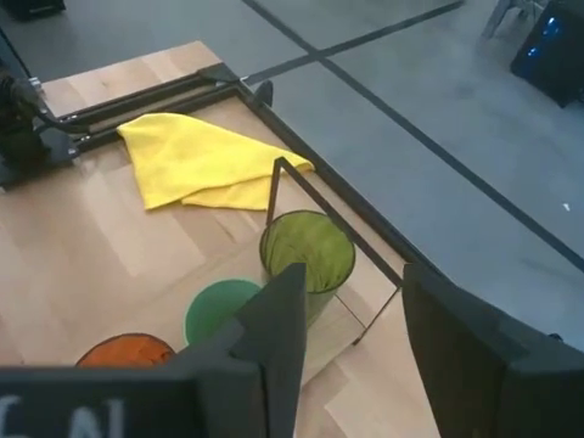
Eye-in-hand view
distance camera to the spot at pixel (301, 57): 2442 mm.
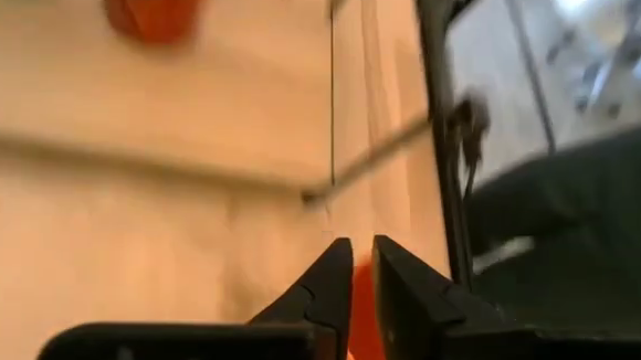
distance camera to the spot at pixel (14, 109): 224 mm.
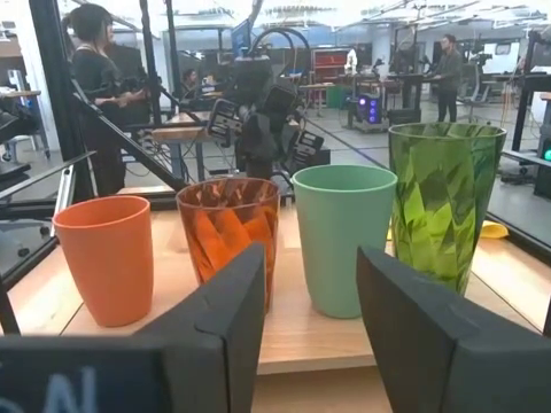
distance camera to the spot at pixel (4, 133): 788 mm.
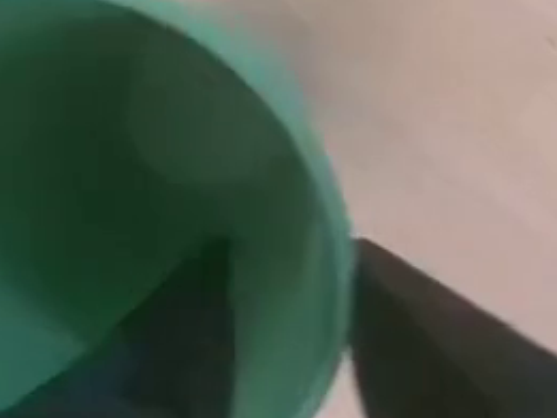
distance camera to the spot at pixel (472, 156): 215 mm.
